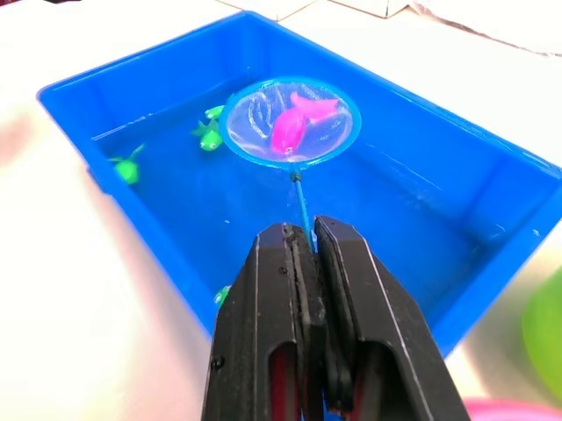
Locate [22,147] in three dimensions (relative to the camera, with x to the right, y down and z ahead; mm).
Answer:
(-263, -61, 342)

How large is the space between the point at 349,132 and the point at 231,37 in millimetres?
201

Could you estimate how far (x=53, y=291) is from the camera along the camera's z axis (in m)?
0.242

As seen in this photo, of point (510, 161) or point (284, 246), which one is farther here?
point (510, 161)

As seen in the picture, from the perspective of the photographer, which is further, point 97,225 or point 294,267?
point 97,225

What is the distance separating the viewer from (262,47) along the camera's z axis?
1.064 ft

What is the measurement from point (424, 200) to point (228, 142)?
15.0 centimetres

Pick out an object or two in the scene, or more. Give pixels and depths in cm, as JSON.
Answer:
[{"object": "pink toy fish", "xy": [293, 124], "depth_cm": 18.2}]

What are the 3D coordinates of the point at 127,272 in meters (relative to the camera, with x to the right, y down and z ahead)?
(-0.110, 0.046, 0.244)

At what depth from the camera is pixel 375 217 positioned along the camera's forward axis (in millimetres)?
242

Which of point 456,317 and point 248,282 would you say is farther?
point 456,317

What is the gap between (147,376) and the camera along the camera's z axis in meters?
0.202

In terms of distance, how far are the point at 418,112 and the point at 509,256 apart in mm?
110

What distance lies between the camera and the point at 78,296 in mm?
238

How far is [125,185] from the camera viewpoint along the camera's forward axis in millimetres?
194

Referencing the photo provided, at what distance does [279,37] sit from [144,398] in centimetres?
29.3

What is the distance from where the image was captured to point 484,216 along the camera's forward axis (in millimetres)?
223

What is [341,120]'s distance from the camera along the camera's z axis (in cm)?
18.1
